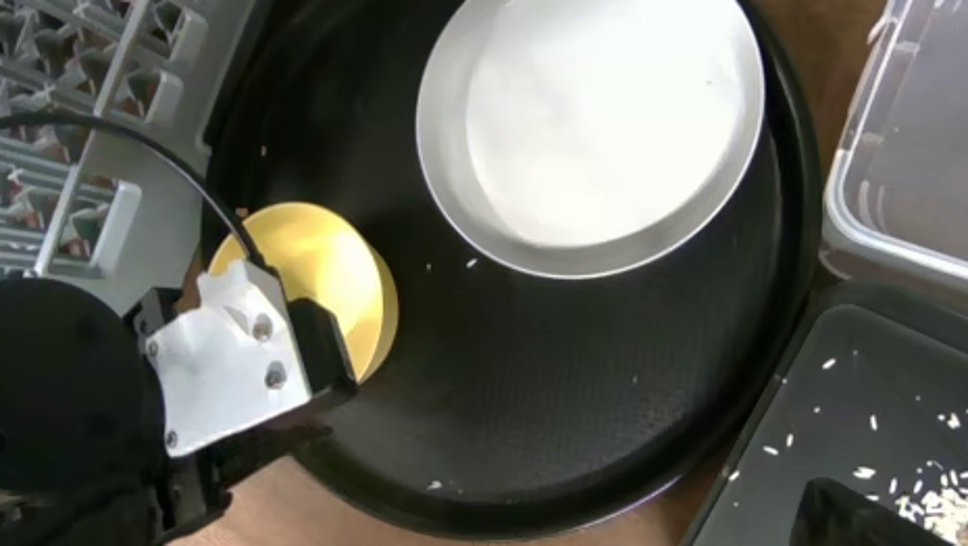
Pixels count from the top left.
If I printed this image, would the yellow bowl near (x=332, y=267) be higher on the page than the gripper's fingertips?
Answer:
Yes.
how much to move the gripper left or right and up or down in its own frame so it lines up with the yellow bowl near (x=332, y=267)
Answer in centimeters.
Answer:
Left: 7.7 centimeters, down: 8.9 centimeters.
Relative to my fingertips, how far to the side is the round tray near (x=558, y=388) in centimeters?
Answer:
Right: 4.9 centimeters.
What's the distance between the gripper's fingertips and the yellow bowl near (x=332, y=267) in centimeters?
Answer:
Approx. 29.7 centimeters.
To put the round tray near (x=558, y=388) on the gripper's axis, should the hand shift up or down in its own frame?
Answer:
Down.
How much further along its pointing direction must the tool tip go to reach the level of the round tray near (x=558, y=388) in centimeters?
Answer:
Approx. 23.8 centimeters.
